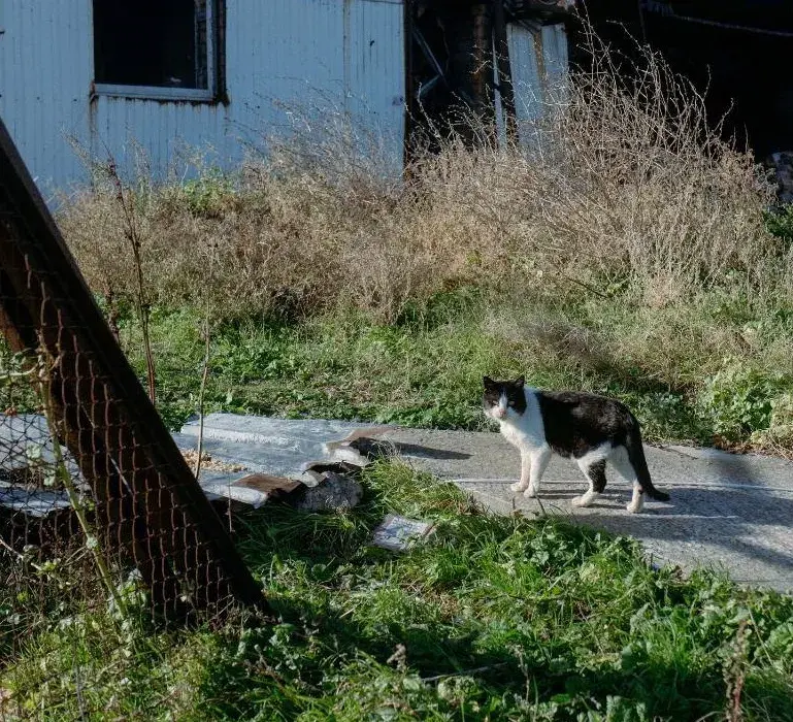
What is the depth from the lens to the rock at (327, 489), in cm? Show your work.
Opposite edges: (302, 493), (363, 492)
Physical span across the line of sight ≈ 29.3 cm
Span in the image = √((363 - 302)² + (493 - 492)²) = 61 px
Focal length ≈ 970 px
Depth = focal length · physical span / span in the image = 970 · 29.3 / 61 = 465.9 cm
